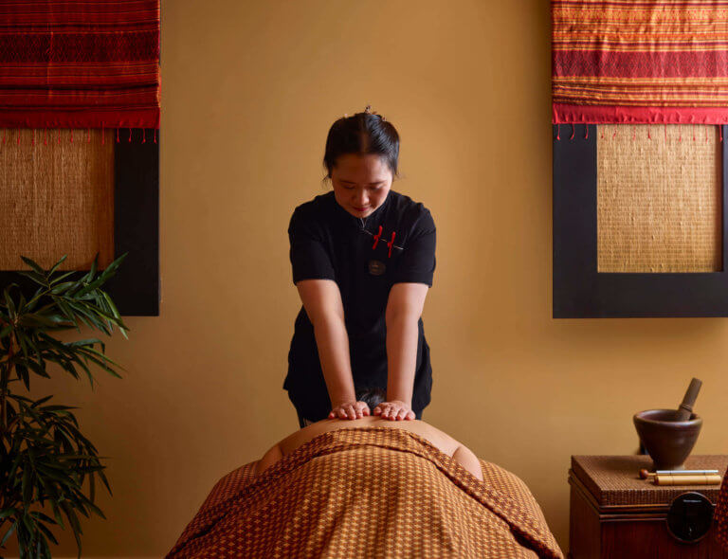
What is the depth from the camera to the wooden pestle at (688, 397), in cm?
209.8
